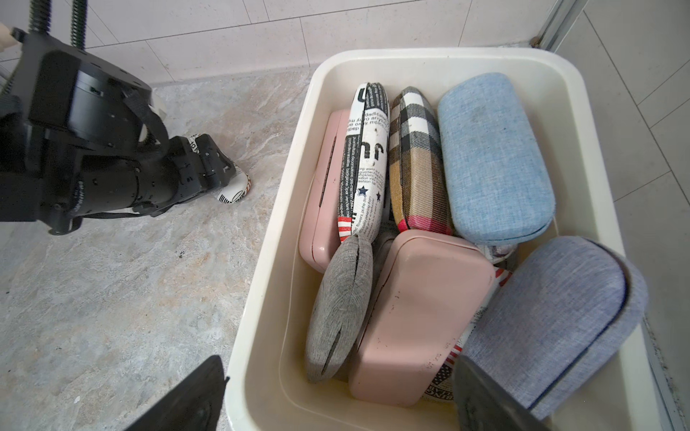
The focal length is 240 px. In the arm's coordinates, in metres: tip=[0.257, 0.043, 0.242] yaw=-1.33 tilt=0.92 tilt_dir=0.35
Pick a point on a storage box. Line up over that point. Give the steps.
Storage box: at (271, 400)
Going straight down, the gripper lands at: (355, 359)
Error right in the picture ~ -0.062 m
Error up in the picture ~ -0.026 m
Picture right, in the arm's axes = (cos(yaw), sin(yaw)) = (cos(-1.33), sin(-1.33)) = (0.238, -0.971)
Picture up, in the arm's axes = (-sin(yaw), cos(yaw)) = (0.971, 0.238)
Move = error right * picture right + error up * picture up = -0.062 * (0.238, -0.971) + (-0.026) * (0.971, 0.238) = (-0.040, 0.054) m
Target = tip + move = (0.257, 0.043) + (-0.040, 0.054) = (0.217, 0.097) m
Distance to move = sqrt((-0.040)**2 + 0.054**2) = 0.067 m
Lined up before the move (within 0.02 m)? 0.067 >= 0.02, so no
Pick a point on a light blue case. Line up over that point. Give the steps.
Light blue case: at (497, 175)
Going straight down, the gripper lands at: (355, 359)
Error right in the picture ~ 0.107 m
Error up in the picture ~ 0.110 m
Picture right, in the arm's axes = (cos(yaw), sin(yaw)) = (cos(-1.33), sin(-1.33)) = (0.238, -0.971)
Picture up, in the arm's axes = (-sin(yaw), cos(yaw)) = (0.971, 0.238)
Move = error right * picture right + error up * picture up = 0.107 * (0.238, -0.971) + 0.110 * (0.971, 0.238) = (0.132, -0.078) m
Target = tip + move = (0.257, 0.043) + (0.132, -0.078) = (0.389, -0.035) m
Distance to move = sqrt(0.132**2 + (-0.078)**2) = 0.153 m
Lined up before the move (within 0.02 m)? 0.153 >= 0.02, so no
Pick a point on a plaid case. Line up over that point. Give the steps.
Plaid case: at (415, 159)
Going straight down, the gripper lands at: (355, 359)
Error right in the picture ~ 0.058 m
Error up in the picture ~ 0.141 m
Picture right, in the arm's axes = (cos(yaw), sin(yaw)) = (cos(-1.33), sin(-1.33)) = (0.238, -0.971)
Picture up, in the arm's axes = (-sin(yaw), cos(yaw)) = (0.971, 0.238)
Move = error right * picture right + error up * picture up = 0.058 * (0.238, -0.971) + 0.141 * (0.971, 0.238) = (0.151, -0.023) m
Target = tip + move = (0.257, 0.043) + (0.151, -0.023) = (0.408, 0.020) m
Distance to move = sqrt(0.151**2 + (-0.023)**2) = 0.153 m
Lined up before the move (within 0.02 m)? 0.153 >= 0.02, so no
